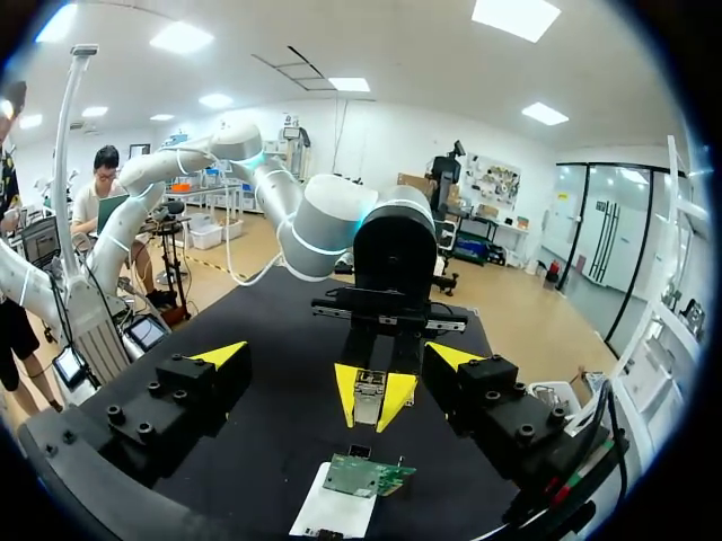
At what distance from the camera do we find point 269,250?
9.287 ft

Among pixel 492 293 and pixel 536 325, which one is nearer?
pixel 536 325

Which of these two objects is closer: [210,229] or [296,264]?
[296,264]

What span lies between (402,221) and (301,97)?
4.721 meters

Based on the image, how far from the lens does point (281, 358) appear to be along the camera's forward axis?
1.324ft

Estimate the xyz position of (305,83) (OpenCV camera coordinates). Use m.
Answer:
(-0.646, -2.896, 3.040)

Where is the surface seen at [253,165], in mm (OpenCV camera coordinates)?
(-226, -239, 523)

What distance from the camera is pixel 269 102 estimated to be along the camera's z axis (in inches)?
151.07

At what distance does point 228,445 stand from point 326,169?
14.083ft

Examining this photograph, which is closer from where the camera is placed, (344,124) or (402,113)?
(402,113)

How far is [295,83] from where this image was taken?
9.910ft

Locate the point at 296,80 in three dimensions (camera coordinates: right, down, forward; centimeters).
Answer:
(-76.4, -284.4, 287.8)

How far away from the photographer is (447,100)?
9.326ft

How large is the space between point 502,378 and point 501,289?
319.4 cm

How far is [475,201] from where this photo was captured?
3574 millimetres

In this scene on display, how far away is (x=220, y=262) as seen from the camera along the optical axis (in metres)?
2.367

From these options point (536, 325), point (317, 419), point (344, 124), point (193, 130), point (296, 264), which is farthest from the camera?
point (193, 130)

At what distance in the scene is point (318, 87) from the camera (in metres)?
3.171

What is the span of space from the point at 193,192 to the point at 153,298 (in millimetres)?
1631

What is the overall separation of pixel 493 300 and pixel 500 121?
10.204ft

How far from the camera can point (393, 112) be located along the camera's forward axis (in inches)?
135.00

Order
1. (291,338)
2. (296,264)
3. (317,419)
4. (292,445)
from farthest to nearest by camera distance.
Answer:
(291,338) > (296,264) > (317,419) > (292,445)

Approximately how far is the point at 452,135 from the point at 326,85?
7.373 ft
